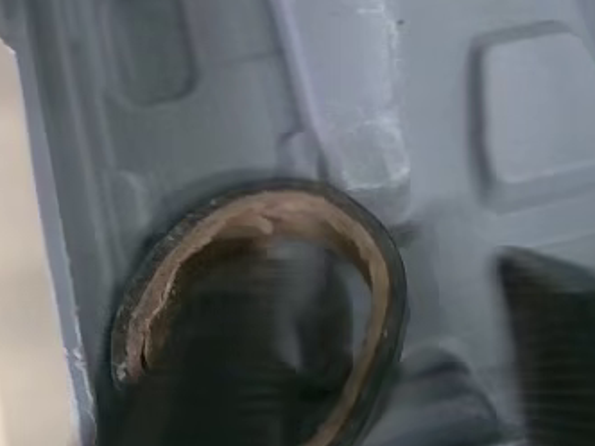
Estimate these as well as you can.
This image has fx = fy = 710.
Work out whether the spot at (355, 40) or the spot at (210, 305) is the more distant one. spot at (355, 40)
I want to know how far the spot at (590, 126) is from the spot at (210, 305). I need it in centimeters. 7.8
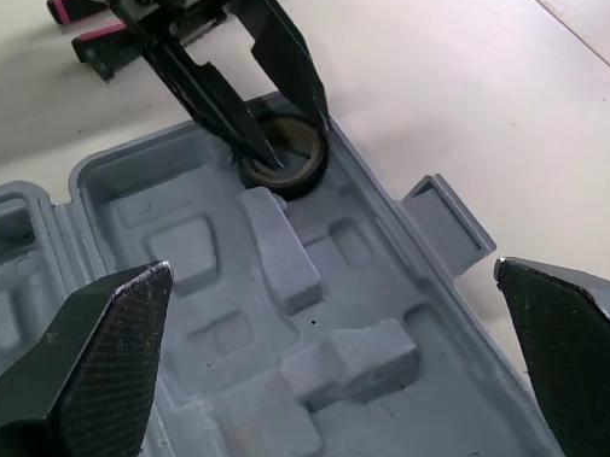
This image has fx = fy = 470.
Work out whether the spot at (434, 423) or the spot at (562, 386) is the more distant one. spot at (434, 423)
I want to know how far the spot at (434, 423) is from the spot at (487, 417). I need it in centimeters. 1.9
